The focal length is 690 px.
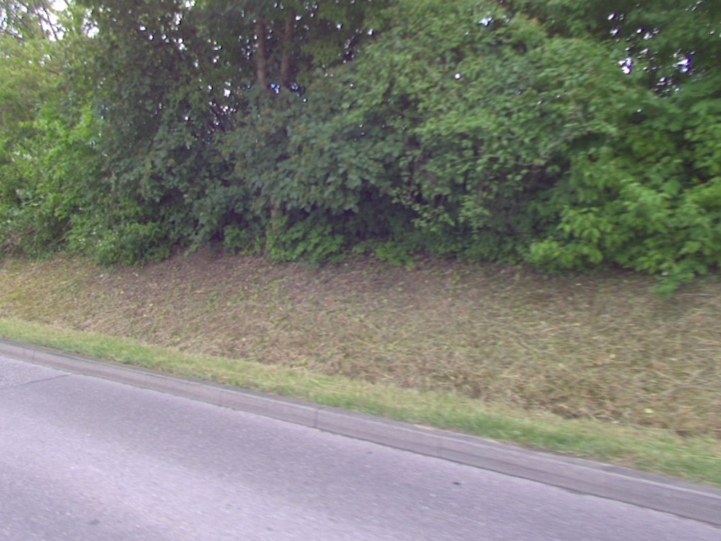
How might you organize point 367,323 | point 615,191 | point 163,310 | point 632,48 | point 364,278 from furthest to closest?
1. point 163,310
2. point 364,278
3. point 367,323
4. point 615,191
5. point 632,48

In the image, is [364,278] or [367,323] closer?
[367,323]

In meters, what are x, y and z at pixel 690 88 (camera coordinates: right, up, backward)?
(2.90, 1.57, -6.42)

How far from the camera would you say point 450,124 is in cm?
641

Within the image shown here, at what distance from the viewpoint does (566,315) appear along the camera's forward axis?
21.5 feet

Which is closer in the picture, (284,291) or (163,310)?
(284,291)

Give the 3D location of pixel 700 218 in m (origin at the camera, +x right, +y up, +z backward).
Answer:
(2.73, 0.42, -5.96)

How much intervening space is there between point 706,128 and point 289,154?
4.28 metres

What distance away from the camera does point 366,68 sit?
24.2 feet

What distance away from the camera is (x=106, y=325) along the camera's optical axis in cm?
913

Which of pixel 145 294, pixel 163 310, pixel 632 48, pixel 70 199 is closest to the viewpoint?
pixel 632 48

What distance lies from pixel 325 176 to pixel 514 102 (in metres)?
2.49

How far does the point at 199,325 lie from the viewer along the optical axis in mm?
8401

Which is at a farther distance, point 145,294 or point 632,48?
point 145,294

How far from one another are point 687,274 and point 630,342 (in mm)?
782

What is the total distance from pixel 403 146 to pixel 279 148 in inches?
83.6

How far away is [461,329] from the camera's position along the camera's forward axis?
674 cm

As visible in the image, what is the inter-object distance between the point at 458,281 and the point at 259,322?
2.32 m

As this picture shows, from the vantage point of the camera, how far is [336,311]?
772cm

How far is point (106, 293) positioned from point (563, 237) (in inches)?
259

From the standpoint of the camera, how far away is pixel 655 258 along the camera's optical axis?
251 inches

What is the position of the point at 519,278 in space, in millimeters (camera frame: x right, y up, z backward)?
(1574, -71, -7201)

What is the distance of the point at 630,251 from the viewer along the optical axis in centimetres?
660
